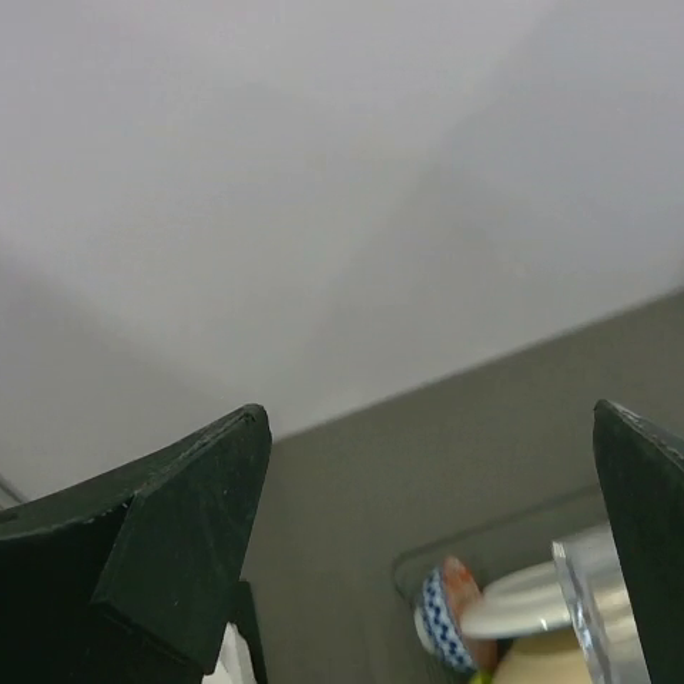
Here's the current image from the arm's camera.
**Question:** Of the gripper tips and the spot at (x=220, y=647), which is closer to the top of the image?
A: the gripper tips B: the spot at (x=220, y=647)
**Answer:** A

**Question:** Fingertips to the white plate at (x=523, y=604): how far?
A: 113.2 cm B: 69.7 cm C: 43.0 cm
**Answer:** C

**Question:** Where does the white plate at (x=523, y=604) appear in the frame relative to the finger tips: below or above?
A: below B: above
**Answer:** A

